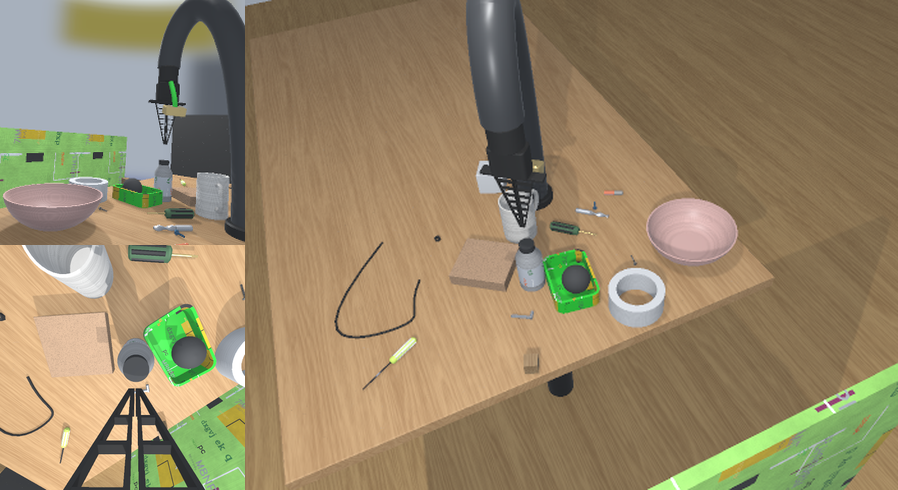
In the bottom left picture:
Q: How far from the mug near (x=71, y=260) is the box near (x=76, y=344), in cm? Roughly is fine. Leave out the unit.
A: 13
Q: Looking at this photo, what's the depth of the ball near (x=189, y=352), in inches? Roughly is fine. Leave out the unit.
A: 7
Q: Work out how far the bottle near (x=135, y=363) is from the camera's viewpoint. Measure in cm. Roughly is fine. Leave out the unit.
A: 13
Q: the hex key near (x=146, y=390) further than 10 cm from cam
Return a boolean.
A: true
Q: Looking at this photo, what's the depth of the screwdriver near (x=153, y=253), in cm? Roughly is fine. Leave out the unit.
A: 17
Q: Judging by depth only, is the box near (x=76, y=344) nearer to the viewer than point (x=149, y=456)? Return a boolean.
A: true
